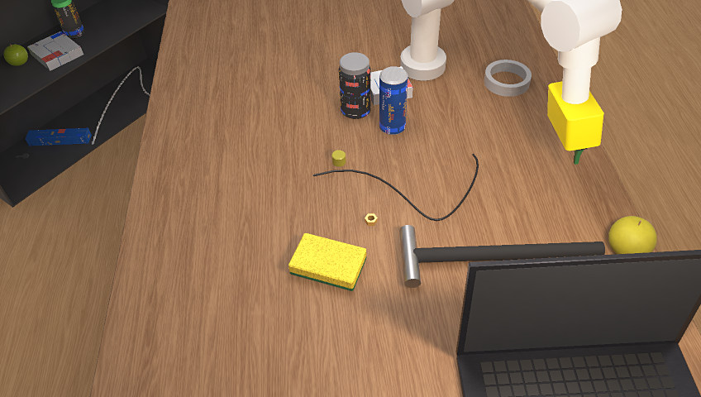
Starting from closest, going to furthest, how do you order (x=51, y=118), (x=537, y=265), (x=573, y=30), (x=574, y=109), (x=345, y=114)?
1. (x=537, y=265)
2. (x=573, y=30)
3. (x=574, y=109)
4. (x=345, y=114)
5. (x=51, y=118)

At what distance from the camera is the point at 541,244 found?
1.032m

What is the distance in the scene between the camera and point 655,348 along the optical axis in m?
0.915

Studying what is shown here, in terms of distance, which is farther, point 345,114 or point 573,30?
point 345,114

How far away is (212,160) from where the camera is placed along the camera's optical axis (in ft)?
4.009

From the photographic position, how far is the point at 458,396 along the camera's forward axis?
34.97 inches

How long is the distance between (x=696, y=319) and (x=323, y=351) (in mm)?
1228

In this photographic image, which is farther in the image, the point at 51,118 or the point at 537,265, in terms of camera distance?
the point at 51,118

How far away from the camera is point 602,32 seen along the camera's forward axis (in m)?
0.906

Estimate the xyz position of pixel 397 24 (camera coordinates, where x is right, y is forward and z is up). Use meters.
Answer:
(0.113, 1.516, 0.422)

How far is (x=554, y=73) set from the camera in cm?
137.1

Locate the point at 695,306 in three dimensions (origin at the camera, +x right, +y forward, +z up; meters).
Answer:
(0.474, 0.859, -0.148)

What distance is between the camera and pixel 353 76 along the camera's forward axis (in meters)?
1.207

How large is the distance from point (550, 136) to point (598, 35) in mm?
354

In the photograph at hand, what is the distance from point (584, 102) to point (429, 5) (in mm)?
393

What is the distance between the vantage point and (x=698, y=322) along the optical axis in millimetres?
1680

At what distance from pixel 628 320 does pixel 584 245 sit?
0.179 m
